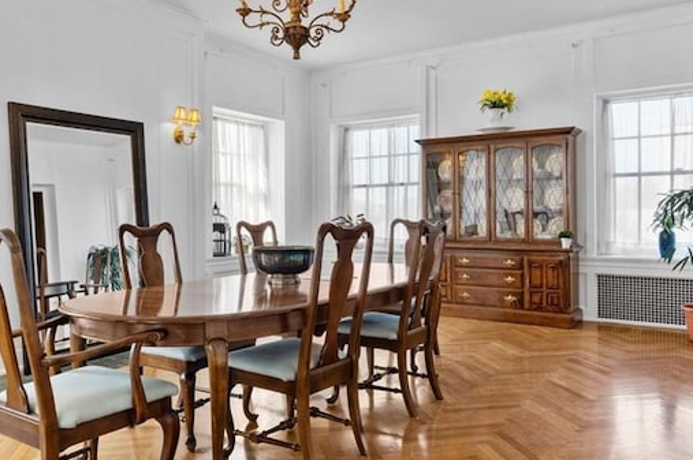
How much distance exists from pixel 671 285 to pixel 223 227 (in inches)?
174

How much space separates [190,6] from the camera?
5.15 meters

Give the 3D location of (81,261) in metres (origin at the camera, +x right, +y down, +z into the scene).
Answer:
(-2.02, 0.24, 4.40)

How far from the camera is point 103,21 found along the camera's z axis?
4633 millimetres

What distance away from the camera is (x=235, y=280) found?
3328 mm

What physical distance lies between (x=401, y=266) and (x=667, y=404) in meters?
1.75

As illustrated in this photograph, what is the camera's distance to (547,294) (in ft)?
18.5

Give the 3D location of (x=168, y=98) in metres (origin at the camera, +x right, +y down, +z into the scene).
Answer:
(-1.61, -1.19, 5.25)

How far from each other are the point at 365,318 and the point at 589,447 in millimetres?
1335

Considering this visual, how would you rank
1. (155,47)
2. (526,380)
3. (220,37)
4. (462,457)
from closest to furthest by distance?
(462,457) → (526,380) → (155,47) → (220,37)

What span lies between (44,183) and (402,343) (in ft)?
9.33

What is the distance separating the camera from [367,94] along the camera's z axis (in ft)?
23.4

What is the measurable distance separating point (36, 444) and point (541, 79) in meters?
5.65

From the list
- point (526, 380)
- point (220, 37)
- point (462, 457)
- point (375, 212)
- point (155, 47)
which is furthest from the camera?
point (375, 212)

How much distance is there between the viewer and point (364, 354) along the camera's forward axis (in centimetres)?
461

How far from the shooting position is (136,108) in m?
4.94

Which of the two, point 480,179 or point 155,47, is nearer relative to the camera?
point 155,47

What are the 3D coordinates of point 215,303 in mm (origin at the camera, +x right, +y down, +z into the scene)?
(-553, 310, 2458)

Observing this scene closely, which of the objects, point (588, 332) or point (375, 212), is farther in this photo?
point (375, 212)

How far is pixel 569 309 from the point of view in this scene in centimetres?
557

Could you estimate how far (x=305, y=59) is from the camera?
6.97m

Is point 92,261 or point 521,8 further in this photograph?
point 521,8

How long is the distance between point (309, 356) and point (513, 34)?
4868mm
